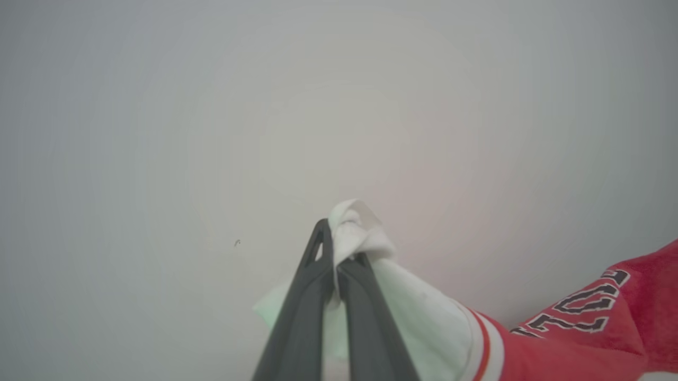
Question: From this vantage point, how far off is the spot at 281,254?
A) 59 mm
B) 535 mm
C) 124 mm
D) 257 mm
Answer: D)

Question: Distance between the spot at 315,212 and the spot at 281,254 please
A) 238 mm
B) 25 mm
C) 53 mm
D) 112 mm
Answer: C)

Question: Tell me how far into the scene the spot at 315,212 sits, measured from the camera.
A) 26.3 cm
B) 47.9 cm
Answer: A)

